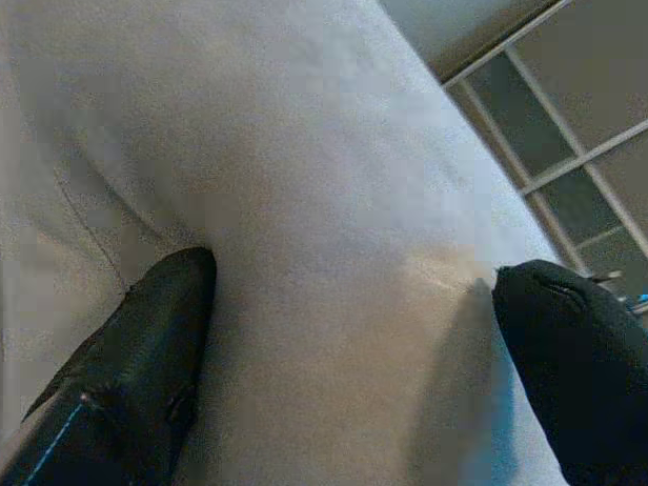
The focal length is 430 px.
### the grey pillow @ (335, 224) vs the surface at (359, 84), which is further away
The more distant is the surface at (359, 84).

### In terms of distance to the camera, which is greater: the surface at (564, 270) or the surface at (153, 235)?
The surface at (153, 235) is further away.

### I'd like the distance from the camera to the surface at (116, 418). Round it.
Somewhere near 6 centimeters.

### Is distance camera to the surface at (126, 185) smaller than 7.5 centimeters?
no

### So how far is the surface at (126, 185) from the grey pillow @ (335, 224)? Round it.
About 5 centimeters apart.

